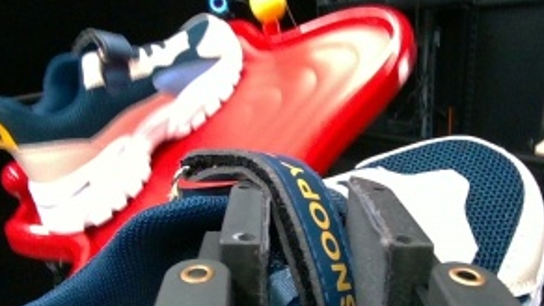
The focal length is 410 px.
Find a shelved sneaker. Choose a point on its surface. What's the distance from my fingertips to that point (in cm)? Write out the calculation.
Where the fingertips would meet: at (299, 202), depth ≈ 11.2 cm
Shelved sneaker: at (129, 97), depth ≈ 30.7 cm
Forward = object depth - fingertip depth = 30.7 - 11.2 = 19.5 cm
Right of the fingertips ≈ -11.4 cm
Down from the fingertips ≈ -6.8 cm
Total distance = √(forward² + right² + down²) = √(19.5² + (-11.4)² + (-6.8)²) = 23.6 cm
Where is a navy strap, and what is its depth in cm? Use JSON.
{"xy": [315, 249], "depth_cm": 8.8}
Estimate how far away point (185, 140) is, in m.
0.320
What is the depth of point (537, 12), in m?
1.310
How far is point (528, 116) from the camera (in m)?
1.399
